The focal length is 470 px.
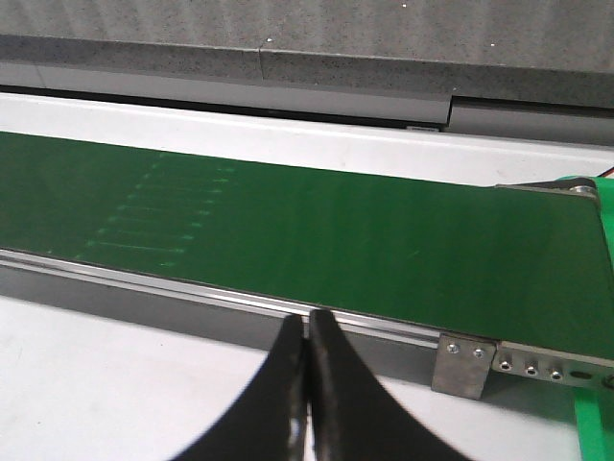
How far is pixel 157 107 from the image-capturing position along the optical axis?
2.207 ft

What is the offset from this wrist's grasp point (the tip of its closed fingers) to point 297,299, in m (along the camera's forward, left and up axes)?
(0.208, 0.007, -0.023)

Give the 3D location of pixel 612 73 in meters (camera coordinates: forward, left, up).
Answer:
(0.467, -0.303, 0.143)

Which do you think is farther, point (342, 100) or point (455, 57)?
point (342, 100)

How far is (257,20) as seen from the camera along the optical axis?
620mm

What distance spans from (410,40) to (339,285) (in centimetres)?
34.6

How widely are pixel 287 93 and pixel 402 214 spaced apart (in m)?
0.28

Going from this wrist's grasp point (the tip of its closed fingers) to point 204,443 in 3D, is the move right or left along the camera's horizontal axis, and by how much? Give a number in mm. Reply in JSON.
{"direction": "left", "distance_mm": 16}

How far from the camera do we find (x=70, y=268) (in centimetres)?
37.0

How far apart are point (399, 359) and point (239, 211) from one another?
170 mm

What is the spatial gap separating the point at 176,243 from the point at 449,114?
365 millimetres

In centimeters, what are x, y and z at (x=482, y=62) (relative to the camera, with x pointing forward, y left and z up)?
(49.7, -18.6, 16.3)

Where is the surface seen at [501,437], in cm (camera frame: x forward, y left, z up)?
(31.7, -13.1, -14.5)

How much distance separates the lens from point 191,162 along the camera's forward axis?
0.45m

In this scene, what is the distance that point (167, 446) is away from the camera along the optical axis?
1.079ft

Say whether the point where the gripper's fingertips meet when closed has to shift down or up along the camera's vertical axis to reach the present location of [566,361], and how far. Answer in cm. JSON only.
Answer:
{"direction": "down", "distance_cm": 5.1}

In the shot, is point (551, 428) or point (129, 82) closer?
point (551, 428)

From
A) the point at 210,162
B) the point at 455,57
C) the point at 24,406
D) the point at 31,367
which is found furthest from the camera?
the point at 455,57

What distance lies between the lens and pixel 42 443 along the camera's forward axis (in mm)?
335

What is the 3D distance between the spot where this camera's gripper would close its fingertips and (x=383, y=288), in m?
0.22

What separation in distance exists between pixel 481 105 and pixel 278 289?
356 millimetres

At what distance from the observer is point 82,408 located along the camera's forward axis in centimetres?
35.2

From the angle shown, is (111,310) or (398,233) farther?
(111,310)

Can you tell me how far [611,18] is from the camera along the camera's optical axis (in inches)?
21.94

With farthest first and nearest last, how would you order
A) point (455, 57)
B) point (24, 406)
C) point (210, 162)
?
point (455, 57)
point (210, 162)
point (24, 406)

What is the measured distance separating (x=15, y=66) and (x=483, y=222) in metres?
0.64

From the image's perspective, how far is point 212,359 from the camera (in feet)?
1.23
